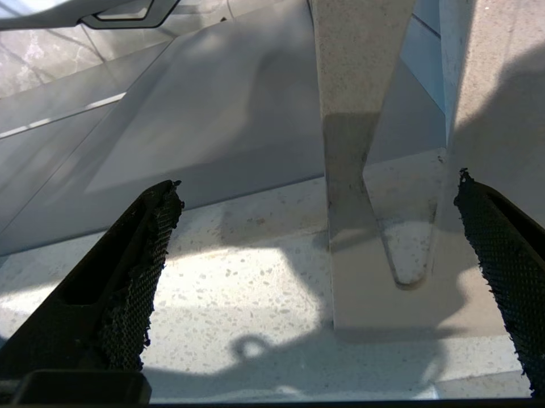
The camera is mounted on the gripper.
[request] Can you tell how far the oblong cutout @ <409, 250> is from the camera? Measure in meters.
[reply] I'd say 0.166 meters.
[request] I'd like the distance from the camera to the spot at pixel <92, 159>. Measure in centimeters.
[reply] Close to 40.2 centimeters.
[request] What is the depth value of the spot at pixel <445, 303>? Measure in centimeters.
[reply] Its depth is about 18.7 centimeters.
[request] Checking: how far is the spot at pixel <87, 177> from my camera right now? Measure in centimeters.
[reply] Its depth is about 36.8 centimeters.
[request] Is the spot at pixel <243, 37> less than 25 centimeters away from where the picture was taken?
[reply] no
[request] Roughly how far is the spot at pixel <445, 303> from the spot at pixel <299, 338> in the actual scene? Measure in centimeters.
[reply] Looks like 9.0 centimeters.
